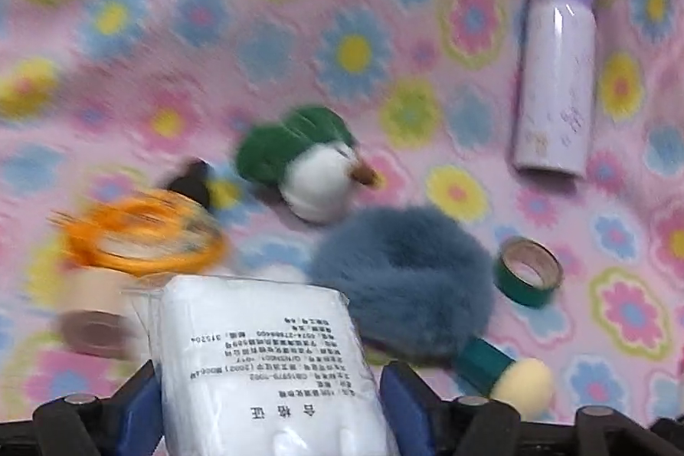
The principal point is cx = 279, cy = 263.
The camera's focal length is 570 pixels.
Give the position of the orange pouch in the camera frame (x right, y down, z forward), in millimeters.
(-69, 1, 279)
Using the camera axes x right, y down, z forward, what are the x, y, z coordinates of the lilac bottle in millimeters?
(222, -130, 410)
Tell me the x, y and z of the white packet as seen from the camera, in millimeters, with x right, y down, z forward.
(-2, 33, 120)
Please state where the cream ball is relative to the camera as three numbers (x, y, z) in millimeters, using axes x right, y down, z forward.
(122, 73, 264)
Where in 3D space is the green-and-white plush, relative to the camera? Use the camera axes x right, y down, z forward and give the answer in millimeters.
(21, -43, 345)
